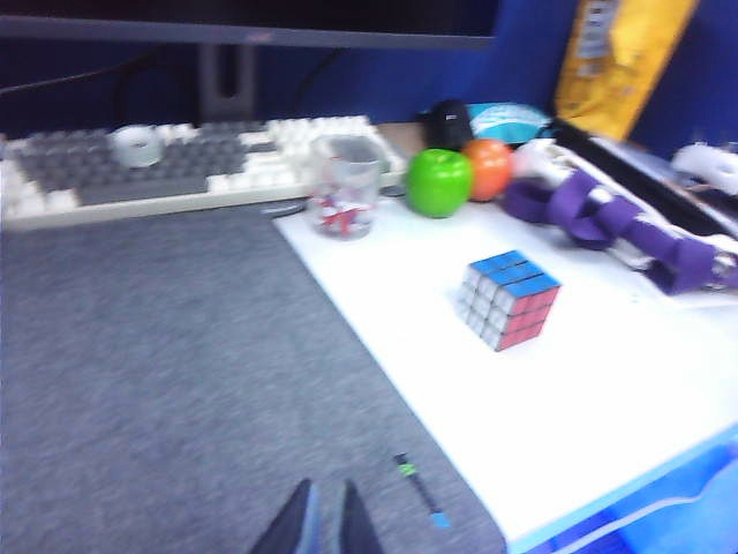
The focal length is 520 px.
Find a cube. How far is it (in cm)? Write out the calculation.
Location: (505, 294)
Edge pixels: (467, 271), (542, 327)
Span in the image = √((542 − 467)² + (327 − 271)²) = 94 px
True span ≈ 8.3 cm
Depth = focal length × true span / span in the image = 520 × 8.3 / 94 = 45.9 cm
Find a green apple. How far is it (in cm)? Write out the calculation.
Location: (439, 176)
Edge pixels: (439, 149), (439, 217)
Span in the image = 217 − 149 = 68 px
True span ≈ 8.1 cm
Depth = focal length × true span / span in the image = 520 × 8.1 / 68 = 61.9 cm
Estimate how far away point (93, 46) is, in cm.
57.3
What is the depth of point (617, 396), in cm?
42.1
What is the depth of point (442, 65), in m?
0.791
